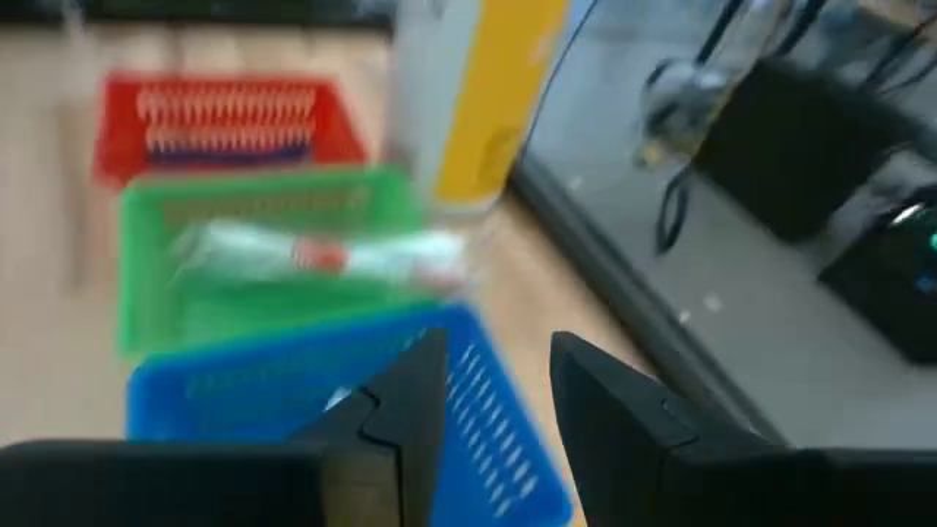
How far left or right, up or down, and forward or back must the fingertips move to reach the blue bin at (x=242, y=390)? In inches, please. Reply in plain English. Answer: The move that takes the tool tip to the blue bin, in its own frame, is 4.4 inches left, 2.9 inches down and 3.4 inches forward.
